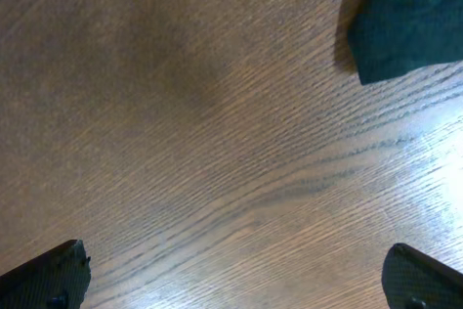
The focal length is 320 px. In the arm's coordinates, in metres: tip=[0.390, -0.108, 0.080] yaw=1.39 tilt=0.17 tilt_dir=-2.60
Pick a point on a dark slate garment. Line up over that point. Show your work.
Dark slate garment: at (443, 14)
Spot straight below the gripper: (253, 157)
Gap right in the image ≈ 0.084 m
Gap up in the image ≈ 0.074 m
Image right, in the arm's axes = (cos(yaw), sin(yaw)) = (cos(1.39), sin(1.39)) = (0.180, 0.984)
Image up, in the arm's axes = (-sin(yaw), cos(yaw)) = (-0.984, 0.180)
Move = gap right × image right + gap up × image up = 0.084 × (0.180, 0.984) + 0.074 × (-0.984, 0.180) = (-0.058, 0.096) m
New position = tip + move = (0.390, -0.108) + (-0.058, 0.096) = (0.332, -0.012) m
Length of the move = √((-0.058)² + 0.096²) = 0.112 m
Lined up before moving (within 0.02 m)? 0.112 ≥ 0.02, so no
